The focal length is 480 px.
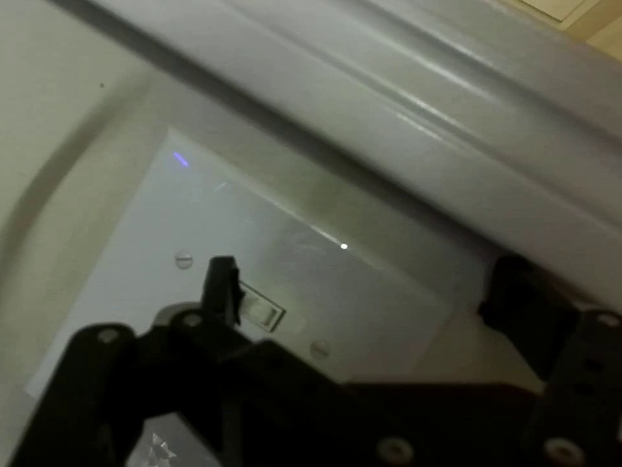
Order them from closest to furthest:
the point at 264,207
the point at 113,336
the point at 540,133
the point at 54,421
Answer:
the point at 54,421 → the point at 113,336 → the point at 540,133 → the point at 264,207

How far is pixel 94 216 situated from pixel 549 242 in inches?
6.39

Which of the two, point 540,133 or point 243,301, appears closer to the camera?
point 540,133

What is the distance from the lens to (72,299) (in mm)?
185

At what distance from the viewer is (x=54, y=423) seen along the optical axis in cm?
7.9

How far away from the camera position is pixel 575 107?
15.4 cm

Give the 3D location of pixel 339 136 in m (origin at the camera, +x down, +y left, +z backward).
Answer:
(-0.032, -0.009, -0.159)

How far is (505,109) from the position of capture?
6.10 inches

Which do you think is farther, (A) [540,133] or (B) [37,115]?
(B) [37,115]

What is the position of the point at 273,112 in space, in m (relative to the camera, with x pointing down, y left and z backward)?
(-0.044, 0.014, -0.174)

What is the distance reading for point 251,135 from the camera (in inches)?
6.90

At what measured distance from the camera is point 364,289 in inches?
6.77

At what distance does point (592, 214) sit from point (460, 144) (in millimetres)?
45

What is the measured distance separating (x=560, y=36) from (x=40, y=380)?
22.7cm

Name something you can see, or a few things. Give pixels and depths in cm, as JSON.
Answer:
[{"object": "pale wall plate", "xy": [241, 221], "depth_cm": 17.6}]

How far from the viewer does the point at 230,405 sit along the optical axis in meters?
0.095

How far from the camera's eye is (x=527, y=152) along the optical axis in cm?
15.4

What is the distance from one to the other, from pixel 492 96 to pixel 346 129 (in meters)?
0.046
